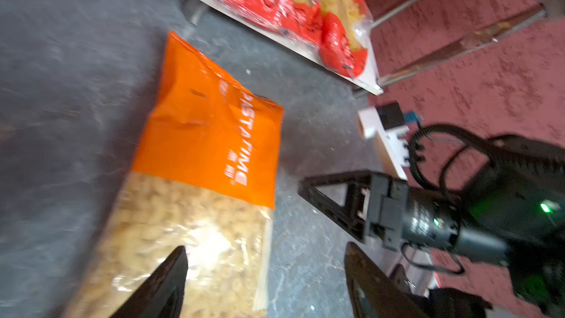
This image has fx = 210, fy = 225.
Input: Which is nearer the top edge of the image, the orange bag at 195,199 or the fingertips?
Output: the orange bag at 195,199
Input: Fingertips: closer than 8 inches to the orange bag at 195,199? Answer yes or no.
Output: yes
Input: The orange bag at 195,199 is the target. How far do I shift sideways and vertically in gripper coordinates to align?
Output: 2.6 inches to the left / 2.1 inches down
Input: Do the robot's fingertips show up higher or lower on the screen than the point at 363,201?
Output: lower
